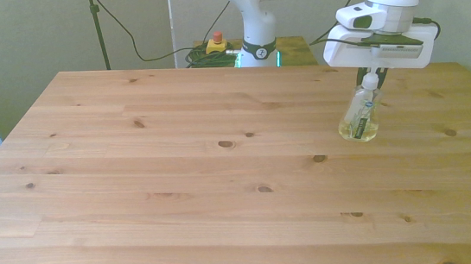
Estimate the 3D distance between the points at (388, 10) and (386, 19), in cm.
1.5
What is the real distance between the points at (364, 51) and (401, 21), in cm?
8.0
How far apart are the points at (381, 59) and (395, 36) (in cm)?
5.0
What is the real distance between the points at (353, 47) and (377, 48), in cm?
4.4
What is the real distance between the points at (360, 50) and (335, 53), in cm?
4.7
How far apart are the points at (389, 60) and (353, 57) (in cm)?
7.1
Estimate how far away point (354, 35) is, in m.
0.62
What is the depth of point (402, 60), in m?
0.65
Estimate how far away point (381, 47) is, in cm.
63.9
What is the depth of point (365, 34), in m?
0.62
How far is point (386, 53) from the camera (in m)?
0.64
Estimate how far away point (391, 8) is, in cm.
58.3
